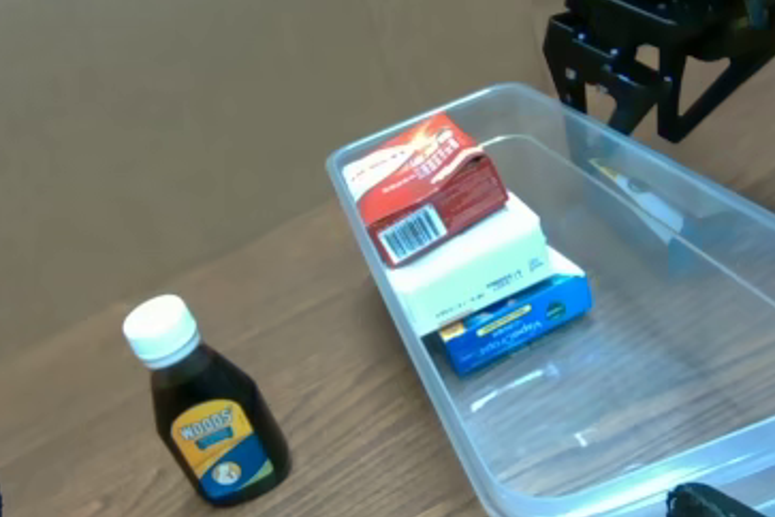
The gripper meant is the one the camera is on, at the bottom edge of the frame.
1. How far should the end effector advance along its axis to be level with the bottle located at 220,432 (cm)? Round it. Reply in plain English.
The bottle located at 220,432 is 19 centimeters ahead.
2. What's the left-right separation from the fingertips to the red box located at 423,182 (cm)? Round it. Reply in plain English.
Roughly 5 centimeters to the right for the red box located at 423,182.
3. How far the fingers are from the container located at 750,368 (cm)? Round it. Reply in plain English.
Roughly 25 centimeters.
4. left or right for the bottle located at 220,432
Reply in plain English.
left
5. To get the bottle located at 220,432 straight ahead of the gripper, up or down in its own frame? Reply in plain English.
In the end effector's frame, pointing straight at the bottle located at 220,432 requires the gripper to move down.
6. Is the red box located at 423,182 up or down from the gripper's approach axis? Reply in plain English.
For pointing at the red box located at 423,182, the required vertical shift in the tool frame is down.
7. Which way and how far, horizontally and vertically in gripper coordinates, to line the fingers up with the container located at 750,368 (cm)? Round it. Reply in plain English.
Aligning the claw with the container located at 750,368 in the gripper frame takes 17 centimeters to the right and 9 centimeters down.
